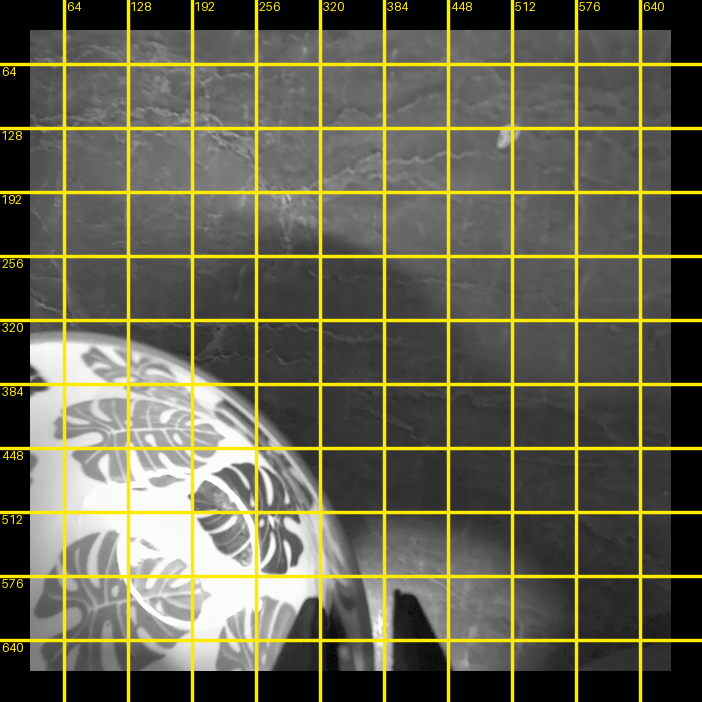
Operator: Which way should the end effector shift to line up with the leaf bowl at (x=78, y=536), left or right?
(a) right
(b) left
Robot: (b) left
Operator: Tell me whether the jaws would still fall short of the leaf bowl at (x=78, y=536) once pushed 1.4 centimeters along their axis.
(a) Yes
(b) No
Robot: (a) Yes
